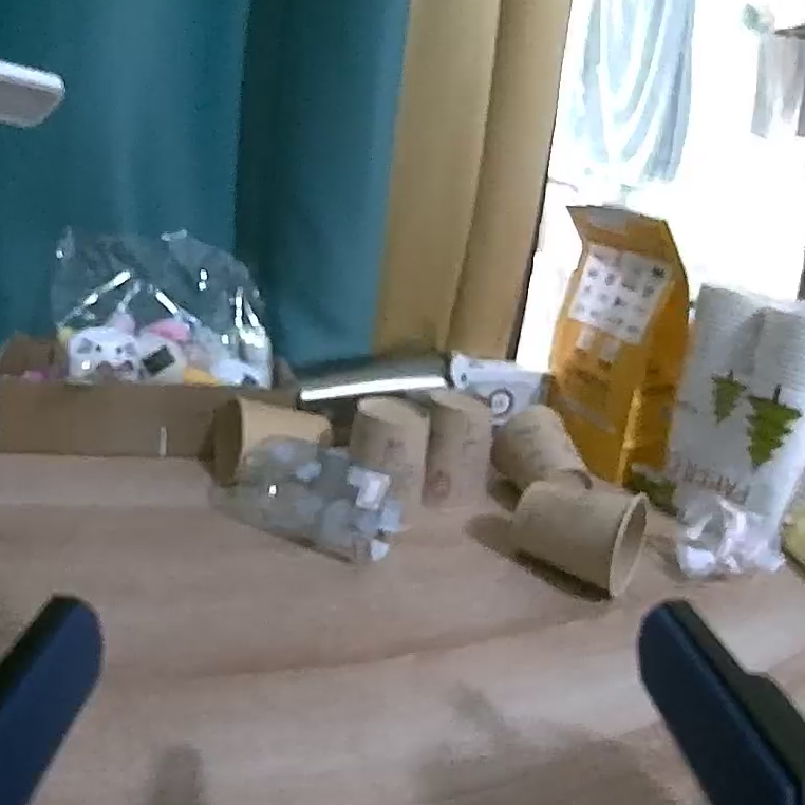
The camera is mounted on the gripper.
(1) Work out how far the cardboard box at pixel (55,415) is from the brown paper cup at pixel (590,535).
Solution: ~0.413 meters
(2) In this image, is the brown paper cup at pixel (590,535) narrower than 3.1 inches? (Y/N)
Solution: Y
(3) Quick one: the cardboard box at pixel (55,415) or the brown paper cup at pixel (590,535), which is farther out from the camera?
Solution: the cardboard box
